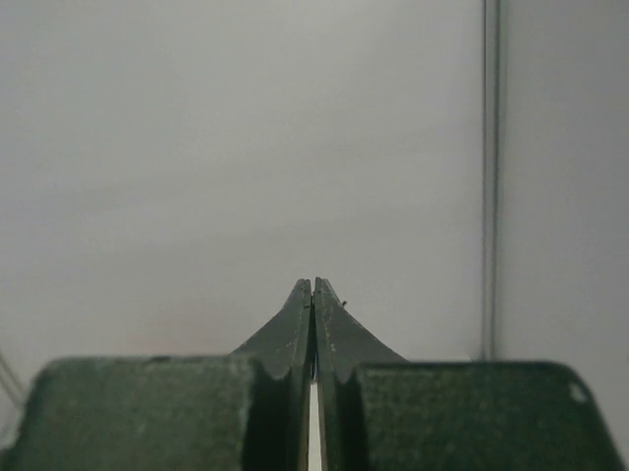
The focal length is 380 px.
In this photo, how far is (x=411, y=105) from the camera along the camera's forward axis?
0.699 metres

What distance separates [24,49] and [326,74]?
1.761ft

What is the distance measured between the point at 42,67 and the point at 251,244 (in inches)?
19.58

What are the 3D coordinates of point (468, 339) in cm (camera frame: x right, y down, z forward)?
(36.5, 23.5, 91.2)

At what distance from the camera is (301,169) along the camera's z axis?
2.470 feet

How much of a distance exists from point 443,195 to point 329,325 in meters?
0.728

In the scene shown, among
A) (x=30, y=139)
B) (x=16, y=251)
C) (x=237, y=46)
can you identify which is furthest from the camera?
(x=16, y=251)

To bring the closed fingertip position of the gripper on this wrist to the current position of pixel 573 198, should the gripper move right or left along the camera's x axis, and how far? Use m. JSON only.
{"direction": "right", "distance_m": 0.353}

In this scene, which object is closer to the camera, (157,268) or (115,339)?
(157,268)

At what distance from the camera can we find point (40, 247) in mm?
835

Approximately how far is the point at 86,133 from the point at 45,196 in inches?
6.84

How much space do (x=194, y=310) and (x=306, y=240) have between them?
32.1 centimetres

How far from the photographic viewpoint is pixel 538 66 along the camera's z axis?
55.6cm

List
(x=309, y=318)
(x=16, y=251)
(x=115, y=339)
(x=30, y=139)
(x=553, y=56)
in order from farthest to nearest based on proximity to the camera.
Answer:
(x=115, y=339)
(x=16, y=251)
(x=30, y=139)
(x=553, y=56)
(x=309, y=318)

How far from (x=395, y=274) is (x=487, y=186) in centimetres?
26.1

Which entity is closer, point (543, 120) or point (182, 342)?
point (543, 120)

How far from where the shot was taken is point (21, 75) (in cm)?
68.9

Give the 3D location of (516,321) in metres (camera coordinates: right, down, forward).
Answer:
(0.397, 0.159, 0.752)

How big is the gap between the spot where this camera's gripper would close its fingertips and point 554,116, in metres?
0.545

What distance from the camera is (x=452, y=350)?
3.046ft

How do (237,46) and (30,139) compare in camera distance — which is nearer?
(237,46)

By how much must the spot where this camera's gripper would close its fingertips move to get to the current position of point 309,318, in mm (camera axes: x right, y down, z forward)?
(0, 3, -48)

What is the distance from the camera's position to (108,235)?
2.688 feet

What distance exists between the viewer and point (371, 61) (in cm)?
67.0

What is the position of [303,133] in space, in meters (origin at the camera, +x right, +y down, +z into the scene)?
(-0.023, -0.202, 0.724)

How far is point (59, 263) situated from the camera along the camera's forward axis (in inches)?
33.48

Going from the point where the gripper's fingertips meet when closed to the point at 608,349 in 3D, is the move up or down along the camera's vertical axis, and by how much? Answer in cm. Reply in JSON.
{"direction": "down", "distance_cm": 12.2}
